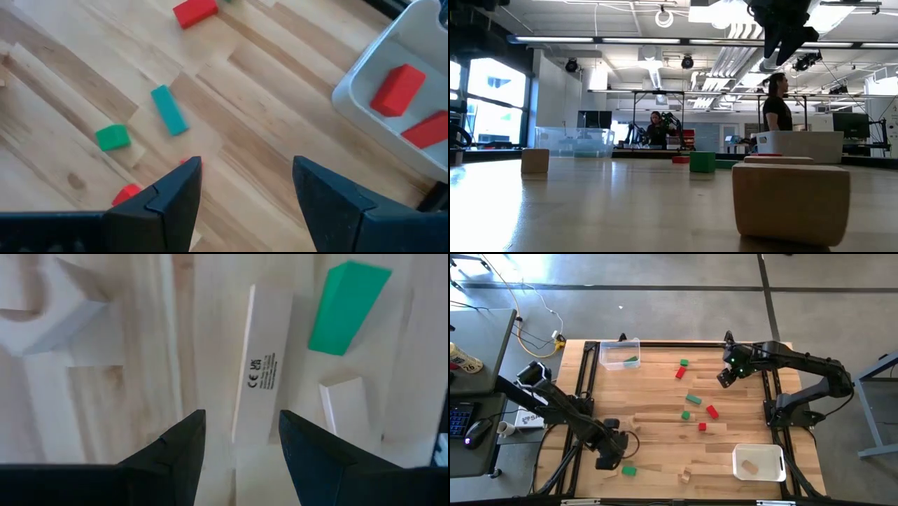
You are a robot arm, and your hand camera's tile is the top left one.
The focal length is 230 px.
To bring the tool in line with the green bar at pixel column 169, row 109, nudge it left.
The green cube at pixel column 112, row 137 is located twenty-seven centimetres from the end effector's fingertips.
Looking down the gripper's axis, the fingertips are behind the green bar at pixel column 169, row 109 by twenty-two centimetres.
